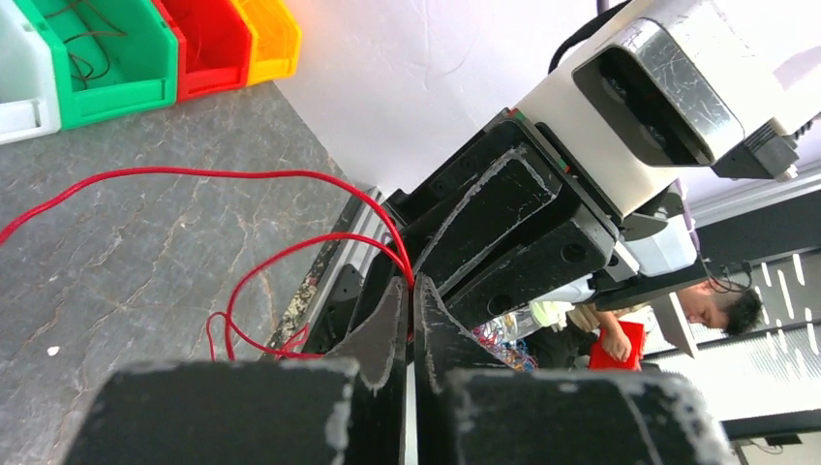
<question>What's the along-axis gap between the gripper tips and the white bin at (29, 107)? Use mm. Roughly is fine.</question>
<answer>191</answer>
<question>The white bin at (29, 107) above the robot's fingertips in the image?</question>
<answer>yes</answer>
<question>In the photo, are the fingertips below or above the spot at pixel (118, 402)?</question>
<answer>above</answer>
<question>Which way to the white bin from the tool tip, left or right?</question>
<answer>left</answer>
